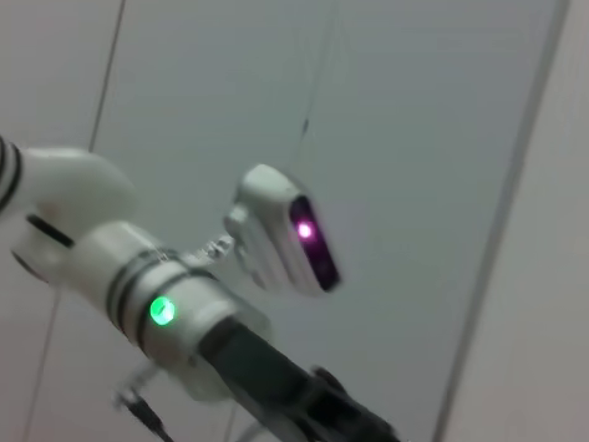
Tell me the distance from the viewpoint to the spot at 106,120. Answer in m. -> That's 1.436 m.
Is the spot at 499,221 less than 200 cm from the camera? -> yes
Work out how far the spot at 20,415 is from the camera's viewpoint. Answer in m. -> Roughly 1.500 m from the viewpoint.
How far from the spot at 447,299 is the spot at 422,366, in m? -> Best guess: 0.136 m.
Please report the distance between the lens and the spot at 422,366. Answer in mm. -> 1418 mm.
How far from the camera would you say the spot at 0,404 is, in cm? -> Roughly 150.1 cm.
